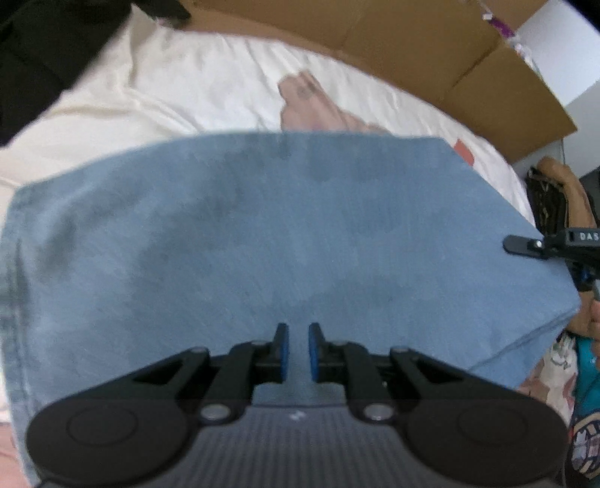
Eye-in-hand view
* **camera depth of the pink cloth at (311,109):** 0.280 metres.
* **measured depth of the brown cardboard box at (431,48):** 0.332 metres.
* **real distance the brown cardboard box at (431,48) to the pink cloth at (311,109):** 0.287 metres.
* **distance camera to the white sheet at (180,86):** 0.233 metres.
